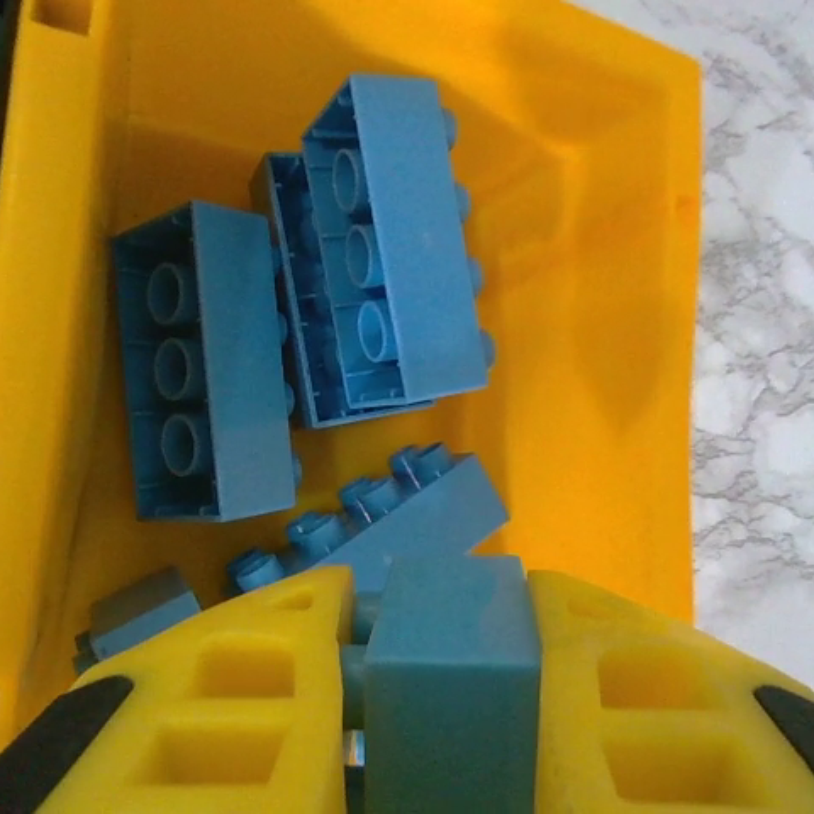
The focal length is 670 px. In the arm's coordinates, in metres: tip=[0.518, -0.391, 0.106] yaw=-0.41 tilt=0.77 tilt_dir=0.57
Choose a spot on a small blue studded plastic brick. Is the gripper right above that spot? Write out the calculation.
Small blue studded plastic brick: pixel (453, 652)
Going straight down, the gripper lands at: (322, 562)
Error right in the image ≈ -0.013 m (as if seen from straight overhead; perspective puts the point's pixel right of the landing spot)
Error up in the image ≈ 0.002 m
Image right, in the arm's axes = (cos(yaw), sin(yaw)) = (cos(-0.41), sin(-0.41)) = (0.917, -0.399)
Image up, in the arm's axes = (-sin(yaw), cos(yaw)) = (0.399, 0.917)
Move = error right × image right + error up × image up = -0.013 × (0.917, -0.399) + 0.002 × (0.399, 0.917) = (-0.011, 0.007) m
New position = tip + move = (0.518, -0.391) + (-0.011, 0.007) = (0.507, -0.384) m
Distance to move = √((-0.011)² + 0.007²) = 0.013 m
Lined up (within 0.02 m)? 0.013 < 0.02, so yes
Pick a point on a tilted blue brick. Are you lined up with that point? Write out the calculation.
Tilted blue brick: pixel (406, 518)
Going straight down, the gripper lands at: (322, 562)
Error right in the image ≈ 0.017 m
Error up in the image ≈ 0.008 m
Image right, in the arm's axes = (cos(yaw), sin(yaw)) = (cos(-0.41), sin(-0.41)) = (0.917, -0.399)
Image up, in the arm's axes = (-sin(yaw), cos(yaw)) = (0.399, 0.917)
Move = error right × image right + error up × image up = 0.017 × (0.917, -0.399) + 0.008 × (0.399, 0.917) = (0.019, 0.001) m
New position = tip + move = (0.518, -0.391) + (0.019, 0.001) = (0.537, -0.390) m
Distance to move = √(0.019² + 0.001²) = 0.019 m
Lined up (within 0.02 m)? 0.019 < 0.02, so yes
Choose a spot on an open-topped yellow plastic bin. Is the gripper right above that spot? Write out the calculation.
Open-topped yellow plastic bin: pixel (607, 255)
Going straight down, the gripper lands at: (322, 562)
Error right in the image ≈ 0.053 m
Error up in the image ≈ 0.067 m
Image right, in the arm's axes = (cos(yaw), sin(yaw)) = (cos(-0.41), sin(-0.41)) = (0.917, -0.399)
Image up, in the arm's axes = (-sin(yaw), cos(yaw)) = (0.399, 0.917)
Move = error right × image right + error up × image up = 0.053 × (0.917, -0.399) + 0.067 × (0.399, 0.917) = (0.075, 0.040) m
New position = tip + move = (0.518, -0.391) + (0.075, 0.040) = (0.593, -0.351) m
Distance to move = √(0.075² + 0.040²) = 0.085 m
Lined up (within 0.02 m)? 0.085 ≥ 0.02, so no
